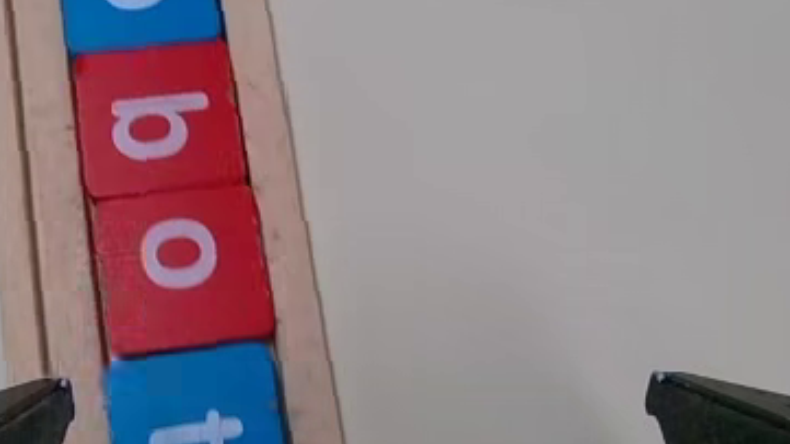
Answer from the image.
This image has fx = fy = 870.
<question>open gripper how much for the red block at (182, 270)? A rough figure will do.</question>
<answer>approximately 1in</answer>
